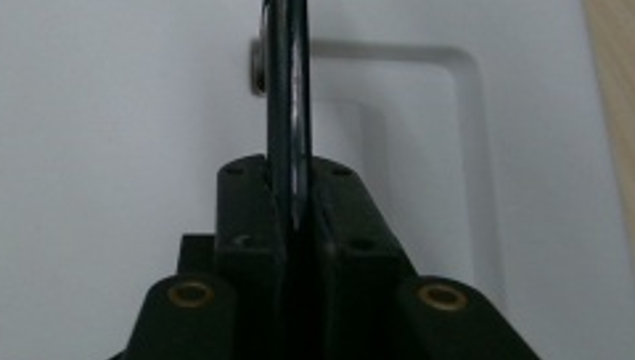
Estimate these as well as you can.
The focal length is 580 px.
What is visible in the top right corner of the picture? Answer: A light brown surface
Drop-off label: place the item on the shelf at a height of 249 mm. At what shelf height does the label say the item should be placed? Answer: The label says the item should be placed at a height of 249 mm.
Tell me the distance between the surface at (631, 112) and the surface at (588, 183). Answer: Close to 4.4 centimeters.
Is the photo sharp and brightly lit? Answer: No, it is somewhat blurry and dimly lit.
If you stretched a string from the point at pixel (62, 107) straight to the surface at (472, 38), how long would it be? Answer: Straight line: 12.0 centimeters.
quick check: the surface at (289, 181) or the point at pixel (62, 107) closer to cam? Answer: the surface at (289, 181)
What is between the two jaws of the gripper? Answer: A thin, shiny black rod
